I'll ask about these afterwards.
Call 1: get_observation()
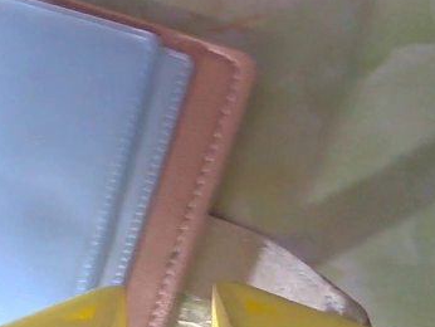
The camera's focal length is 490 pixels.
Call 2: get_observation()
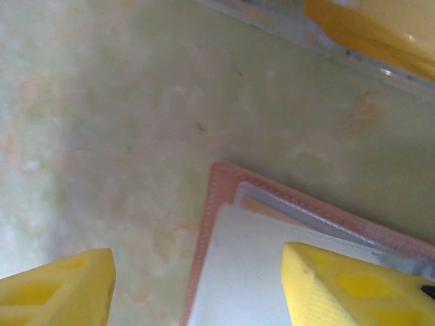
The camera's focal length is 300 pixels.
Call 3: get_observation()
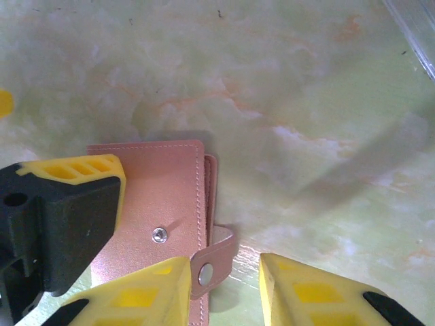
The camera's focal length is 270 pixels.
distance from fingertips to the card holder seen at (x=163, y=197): 7 cm
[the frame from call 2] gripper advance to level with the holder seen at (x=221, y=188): 4 cm
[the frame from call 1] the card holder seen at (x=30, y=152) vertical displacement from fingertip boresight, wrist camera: up: 1 cm
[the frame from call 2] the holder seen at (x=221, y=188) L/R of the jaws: right
